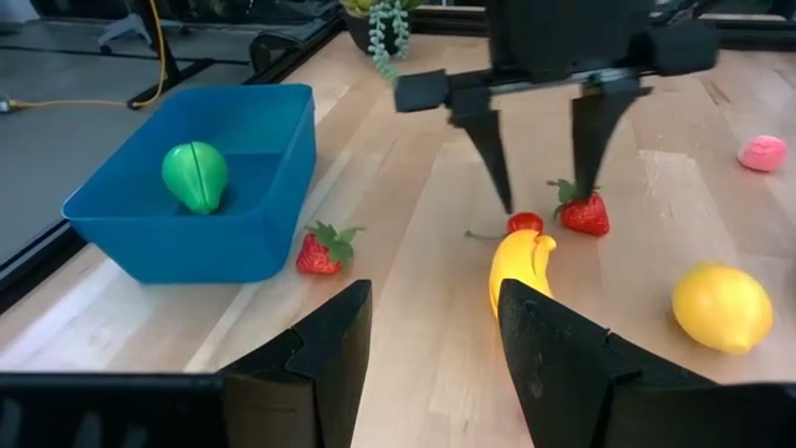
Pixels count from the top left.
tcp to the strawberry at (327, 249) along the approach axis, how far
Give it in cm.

about 14.5 cm

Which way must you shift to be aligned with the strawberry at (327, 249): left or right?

left

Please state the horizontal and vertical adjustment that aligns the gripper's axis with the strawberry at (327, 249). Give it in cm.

left: 5.9 cm, then down: 4.8 cm

